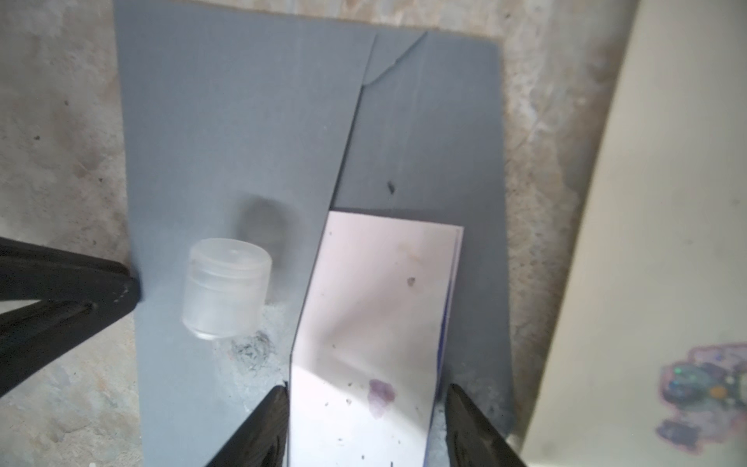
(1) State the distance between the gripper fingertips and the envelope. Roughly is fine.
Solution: 103 mm.
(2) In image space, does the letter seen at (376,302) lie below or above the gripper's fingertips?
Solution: Above.
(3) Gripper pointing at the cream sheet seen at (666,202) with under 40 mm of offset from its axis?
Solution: Nope.
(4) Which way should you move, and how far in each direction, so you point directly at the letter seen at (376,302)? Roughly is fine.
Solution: 7 mm right / 31 mm up.
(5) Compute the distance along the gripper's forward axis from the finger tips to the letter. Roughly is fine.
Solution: 13 mm.
